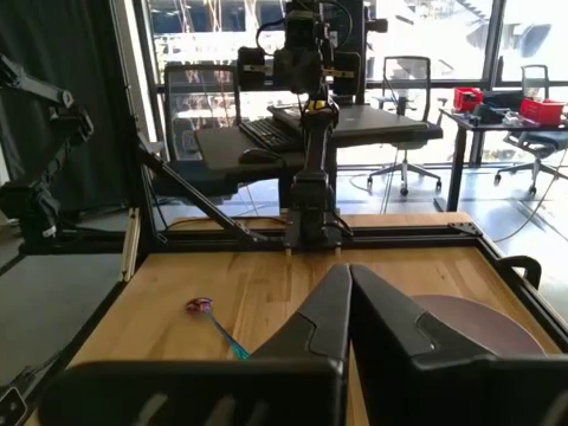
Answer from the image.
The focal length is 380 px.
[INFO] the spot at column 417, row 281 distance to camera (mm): 722
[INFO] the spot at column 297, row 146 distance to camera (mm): 1360
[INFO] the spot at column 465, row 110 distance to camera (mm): 2776
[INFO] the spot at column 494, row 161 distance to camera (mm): 4089
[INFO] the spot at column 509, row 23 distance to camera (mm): 3546
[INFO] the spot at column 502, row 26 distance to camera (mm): 3564
